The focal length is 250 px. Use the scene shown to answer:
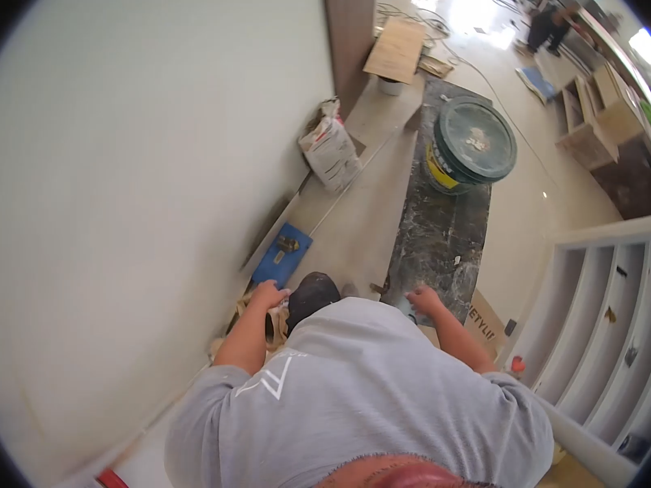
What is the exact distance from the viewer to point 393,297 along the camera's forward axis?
92.9cm

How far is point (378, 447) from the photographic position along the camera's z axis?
0.489 feet

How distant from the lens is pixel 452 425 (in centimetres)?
15.6

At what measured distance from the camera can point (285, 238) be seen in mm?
1327

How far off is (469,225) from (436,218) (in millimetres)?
156

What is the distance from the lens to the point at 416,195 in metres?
0.948

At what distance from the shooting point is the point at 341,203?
1.447 m

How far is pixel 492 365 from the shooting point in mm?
1200

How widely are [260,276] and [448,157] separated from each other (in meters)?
1.092

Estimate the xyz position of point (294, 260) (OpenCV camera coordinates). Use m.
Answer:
(-0.166, 0.085, 1.315)

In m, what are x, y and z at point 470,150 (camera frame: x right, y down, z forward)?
(0.447, -0.293, 0.639)

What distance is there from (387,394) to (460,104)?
83.8 centimetres

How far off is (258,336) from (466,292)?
0.822 meters

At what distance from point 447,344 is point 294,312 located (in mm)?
425

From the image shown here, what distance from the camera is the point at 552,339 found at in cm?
104.2

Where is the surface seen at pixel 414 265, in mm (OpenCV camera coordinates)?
(347, 83, 932)

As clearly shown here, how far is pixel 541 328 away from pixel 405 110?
1694mm

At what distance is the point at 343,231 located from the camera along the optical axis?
146.6cm
